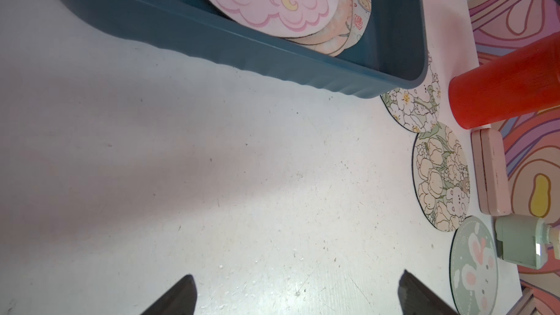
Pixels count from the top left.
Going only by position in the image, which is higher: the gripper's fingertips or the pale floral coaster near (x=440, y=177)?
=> The pale floral coaster near (x=440, y=177)
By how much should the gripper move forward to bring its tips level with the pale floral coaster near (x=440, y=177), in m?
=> 0.250 m
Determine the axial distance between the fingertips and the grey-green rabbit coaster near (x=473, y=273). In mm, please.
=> 190 mm
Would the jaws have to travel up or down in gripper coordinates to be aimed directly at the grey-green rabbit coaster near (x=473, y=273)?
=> Down
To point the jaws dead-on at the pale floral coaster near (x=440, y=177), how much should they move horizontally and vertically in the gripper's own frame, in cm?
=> Right 25.3 cm, down 8.4 cm
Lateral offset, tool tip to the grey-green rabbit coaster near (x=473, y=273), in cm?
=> Right 32.3 cm
